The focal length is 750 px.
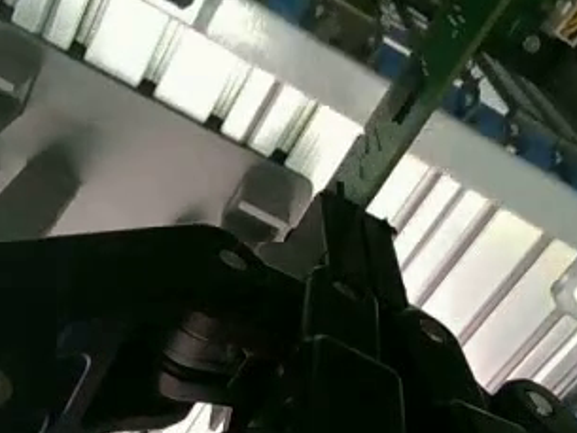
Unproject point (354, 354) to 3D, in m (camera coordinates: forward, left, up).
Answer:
(0.100, -0.009, -0.019)

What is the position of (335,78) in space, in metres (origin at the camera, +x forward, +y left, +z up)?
(0.224, -0.014, 0.040)

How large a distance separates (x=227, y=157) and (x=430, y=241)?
0.127 metres

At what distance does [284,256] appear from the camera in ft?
0.476

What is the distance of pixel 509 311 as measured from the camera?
0.459 metres

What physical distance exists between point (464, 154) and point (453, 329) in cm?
25.6

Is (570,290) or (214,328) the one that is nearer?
(214,328)

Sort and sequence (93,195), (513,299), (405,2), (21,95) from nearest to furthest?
(405,2), (21,95), (93,195), (513,299)

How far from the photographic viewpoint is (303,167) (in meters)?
0.423

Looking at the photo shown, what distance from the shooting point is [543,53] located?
0.368 m

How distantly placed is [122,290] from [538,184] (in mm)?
171

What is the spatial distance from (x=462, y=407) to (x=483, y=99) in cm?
18.6

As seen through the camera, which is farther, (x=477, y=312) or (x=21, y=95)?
(x=477, y=312)

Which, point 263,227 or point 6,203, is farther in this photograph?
point 263,227

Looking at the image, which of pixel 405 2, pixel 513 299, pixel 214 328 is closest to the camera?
pixel 214 328

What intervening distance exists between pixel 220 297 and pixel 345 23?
0.169 m

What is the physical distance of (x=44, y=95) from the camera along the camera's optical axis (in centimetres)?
40.2

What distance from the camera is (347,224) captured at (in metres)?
0.161

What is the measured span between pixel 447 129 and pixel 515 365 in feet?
0.968

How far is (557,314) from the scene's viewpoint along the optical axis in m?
0.459

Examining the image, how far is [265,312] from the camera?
0.380 feet

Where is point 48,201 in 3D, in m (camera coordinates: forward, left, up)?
(0.396, 0.126, 0.008)

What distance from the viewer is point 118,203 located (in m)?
0.429
